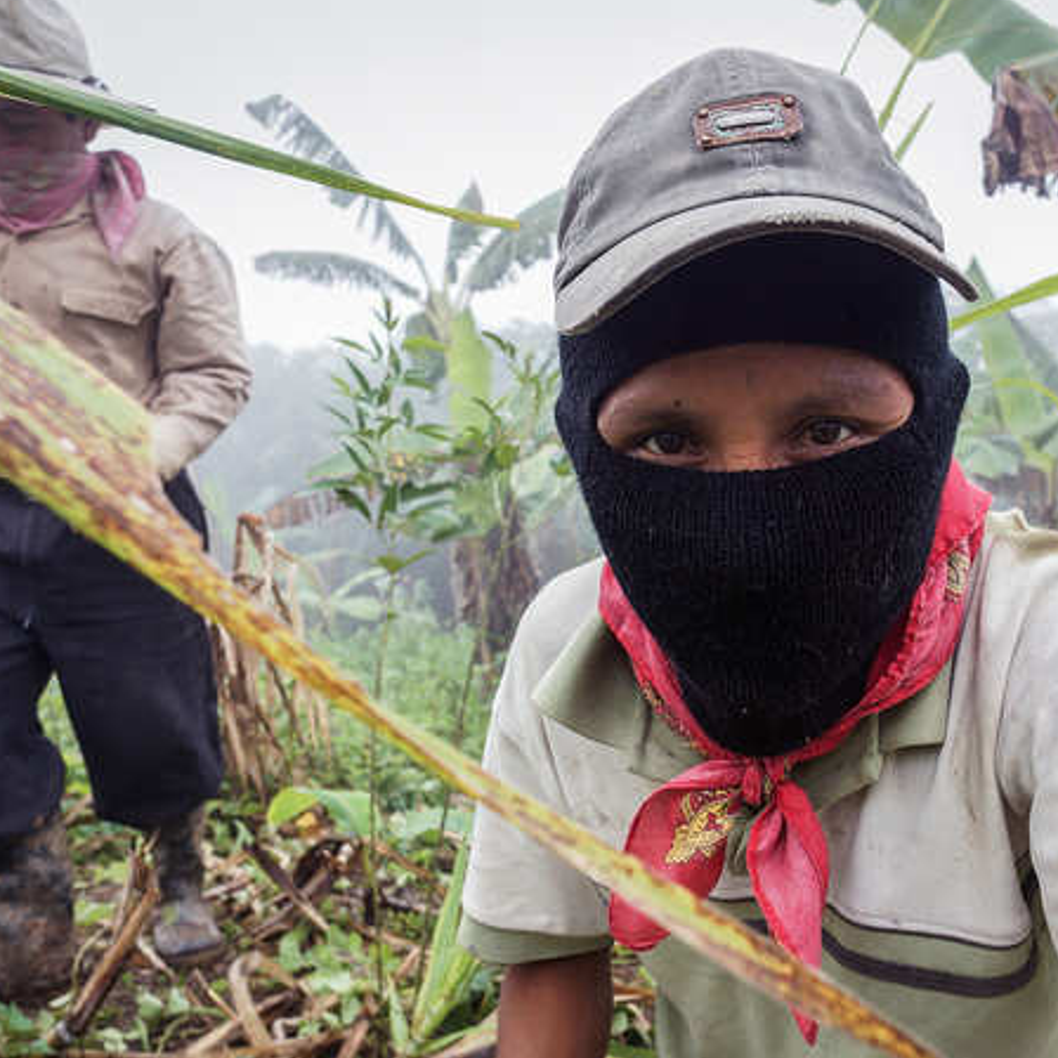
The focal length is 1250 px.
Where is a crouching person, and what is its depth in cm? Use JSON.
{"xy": [879, 740], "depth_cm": 82.3}
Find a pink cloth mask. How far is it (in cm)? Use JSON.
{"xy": [46, 192], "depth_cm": 158.0}
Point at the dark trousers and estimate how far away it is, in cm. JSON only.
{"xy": [12, 650], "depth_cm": 154.1}
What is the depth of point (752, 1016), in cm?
92.5
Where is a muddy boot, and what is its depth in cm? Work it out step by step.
Pixel: (183, 893)
Edges: (180, 815), (187, 964)
Span in pixels = sqrt((187 - 180)**2 + (964 - 815)**2) = 149 px
True span ~ 19.8 cm
Distance from the camera = focal length * true span / span in pixels = 1250 * 19.8 / 149 = 166.1 cm
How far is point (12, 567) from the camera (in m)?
1.55
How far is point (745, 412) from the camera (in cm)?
78.4
